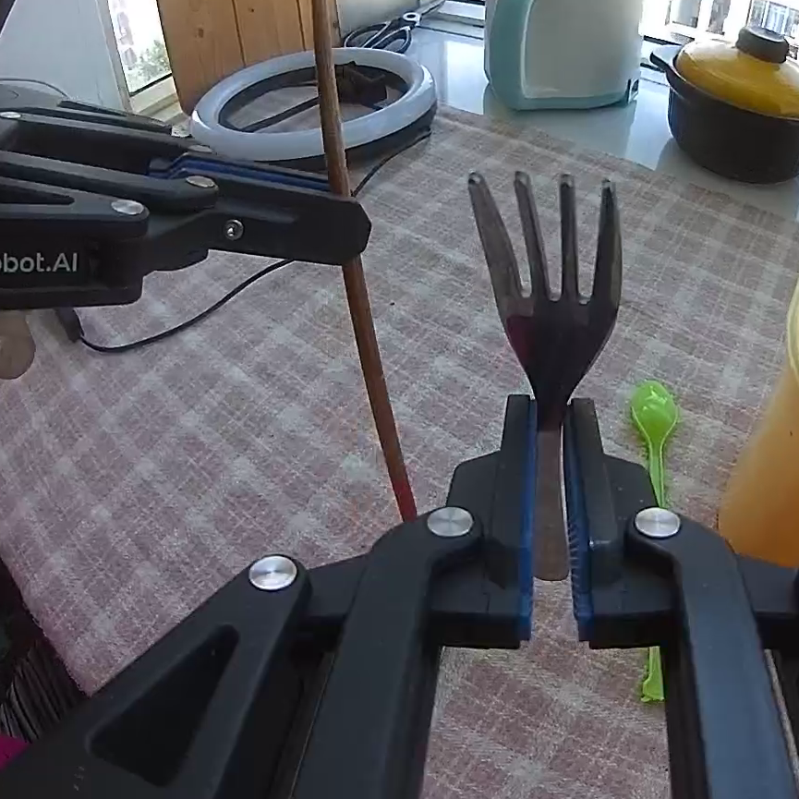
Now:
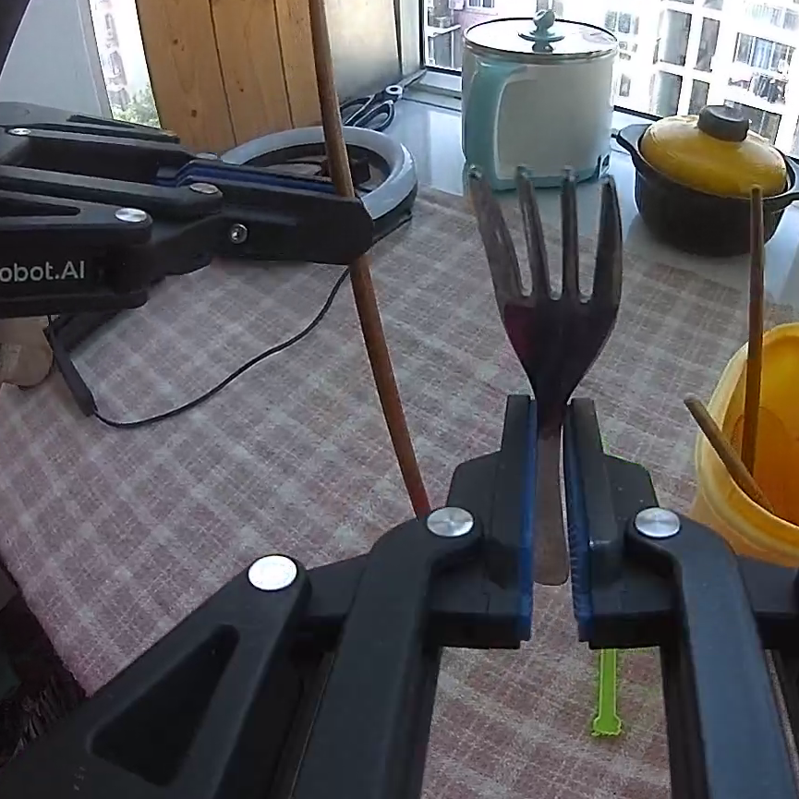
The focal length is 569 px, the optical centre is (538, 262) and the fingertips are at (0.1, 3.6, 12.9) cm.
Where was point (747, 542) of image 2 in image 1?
out of view
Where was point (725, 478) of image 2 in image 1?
out of view
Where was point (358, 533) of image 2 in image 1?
[369, 463]
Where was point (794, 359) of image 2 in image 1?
out of view
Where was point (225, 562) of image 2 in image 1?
[215, 499]
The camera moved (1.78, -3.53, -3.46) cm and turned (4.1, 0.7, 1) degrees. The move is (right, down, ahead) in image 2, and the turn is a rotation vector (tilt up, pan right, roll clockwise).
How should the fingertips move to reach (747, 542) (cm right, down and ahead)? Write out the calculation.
In image 1: out of view, so can't triangulate
Estimated depth ≈ 16.8 cm
Right of the camera ≈ 7.1 cm
Down from the camera ≈ 9.6 cm
From the fingertips = (right, down, depth) - fingertips = (7.1, 9.6, 16.8) - (0.1, 3.6, 12.9) = (7.0, 6.0, 3.9) cm
Would closing now pinch that exact spot? no
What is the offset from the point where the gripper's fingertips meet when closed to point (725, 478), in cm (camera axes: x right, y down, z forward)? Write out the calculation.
In image 1: out of view, so can't triangulate
Estimated depth ≈ 17.8 cm
Right of the camera ≈ 6.4 cm
Down from the camera ≈ 7.4 cm
From the fingertips = (right, down, depth) - fingertips = (6.4, 7.4, 17.8) - (0.1, 3.6, 12.9) = (6.3, 3.8, 4.9) cm
Would closing now pinch that exact spot? no
